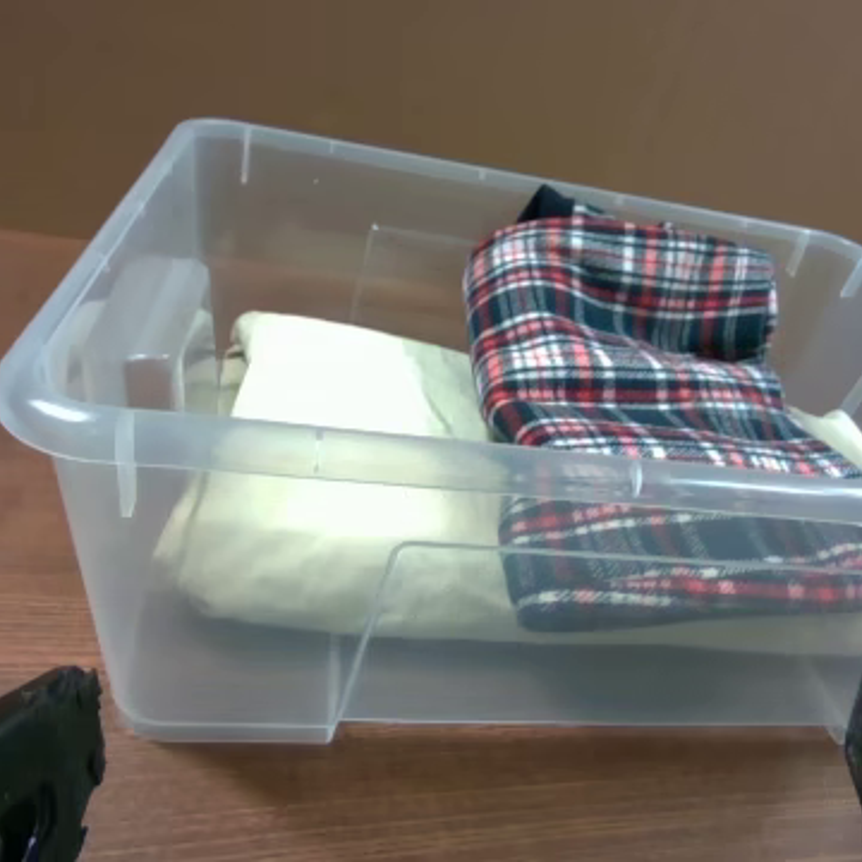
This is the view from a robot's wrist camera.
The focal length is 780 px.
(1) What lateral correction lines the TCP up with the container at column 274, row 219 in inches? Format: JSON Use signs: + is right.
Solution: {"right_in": -4.2}
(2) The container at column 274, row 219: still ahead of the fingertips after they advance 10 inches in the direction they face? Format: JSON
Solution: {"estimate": true}
